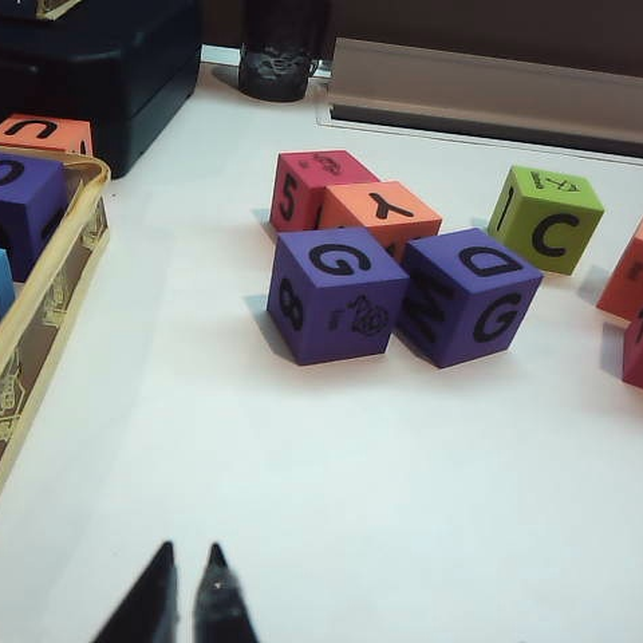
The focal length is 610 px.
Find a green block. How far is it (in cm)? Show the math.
Location: (547, 217)
Endpoints: (500, 196), (591, 235)
Apparent span = √((591 - 500)² + (235 - 196)²) = 99 px
Actual span ≈ 6.3 cm
Depth = focal length × actual span / apparent span = 610 × 6.3 / 99 = 38.8 cm
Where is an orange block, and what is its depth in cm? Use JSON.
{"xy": [386, 206], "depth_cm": 35.2}
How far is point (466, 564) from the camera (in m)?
0.232
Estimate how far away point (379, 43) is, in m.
0.637
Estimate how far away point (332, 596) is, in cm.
21.6
